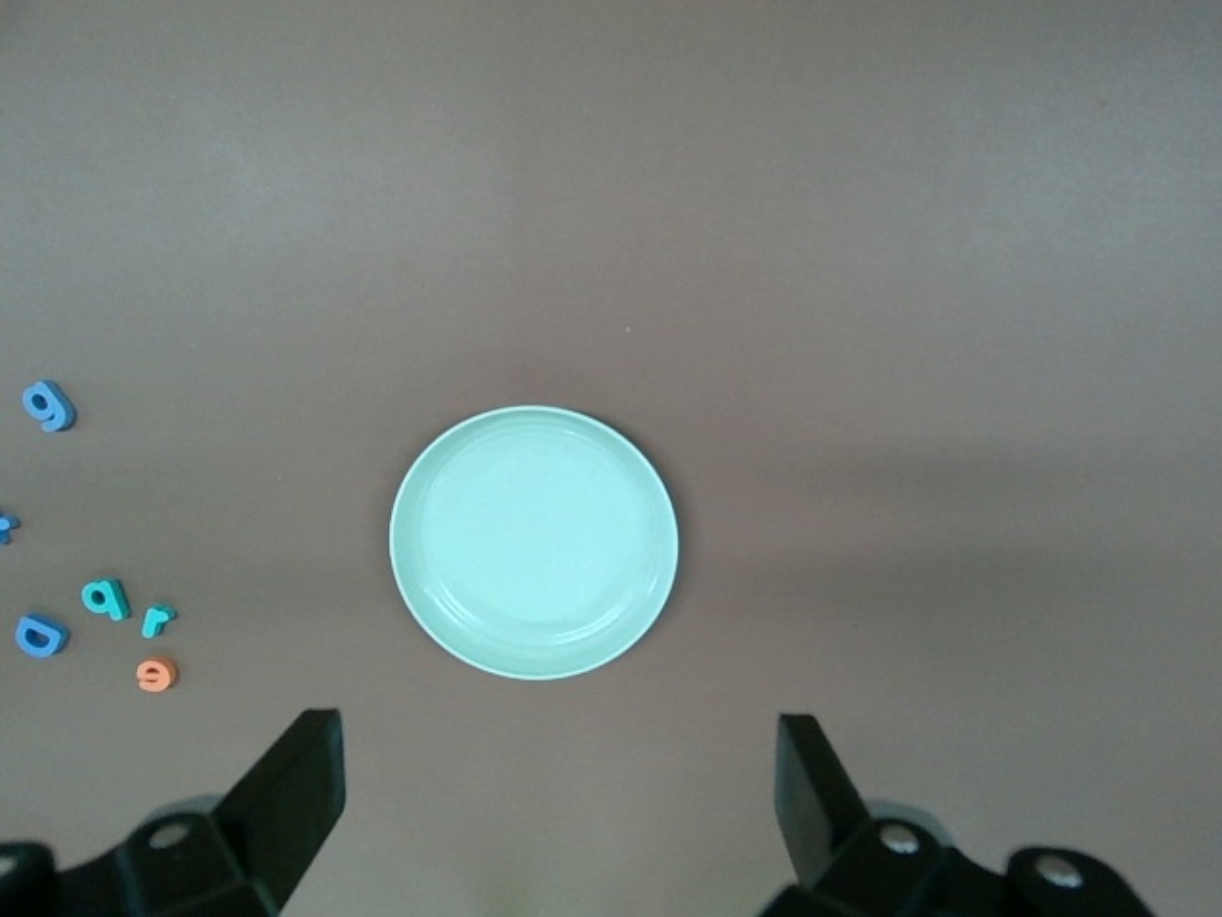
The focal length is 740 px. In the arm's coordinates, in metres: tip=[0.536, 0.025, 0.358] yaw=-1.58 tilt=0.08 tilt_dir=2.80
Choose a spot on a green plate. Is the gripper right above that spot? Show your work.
Green plate: pixel (535, 543)
Going straight down, the gripper lands at: (608, 450)
Gap right in the picture ≈ -0.053 m
Gap up in the picture ≈ -0.068 m
Picture right, in the arm's axes = (cos(yaw), sin(yaw)) = (cos(-1.58), sin(-1.58)) = (-0.009, -1.000)
Picture up, in the arm's axes = (-sin(yaw), cos(yaw)) = (1.000, -0.009)
Move = gap right · picture right + gap up · picture up = -0.053 · (-0.009, -1.000) + (-0.068) · (1.000, -0.009) = (-0.068, 0.054) m
Target = tip + move = (0.536, 0.025) + (-0.068, 0.054) = (0.468, 0.079) m
Length of the move = √((-0.068)² + 0.054²) = 0.087 m
Lined up (within 0.02 m)? 0.087 ≥ 0.02, so no
